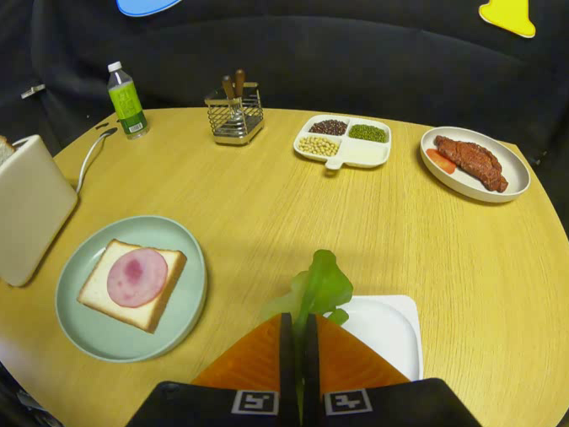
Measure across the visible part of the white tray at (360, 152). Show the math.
True span ≈ 17.1 cm
Opposite edges: (295, 137), (390, 150)
Apparent span = √((390 − 295)² + (150 − 137)²) = 96 px
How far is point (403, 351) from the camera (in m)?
0.20
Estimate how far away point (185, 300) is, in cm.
25.1
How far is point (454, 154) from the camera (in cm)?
40.7
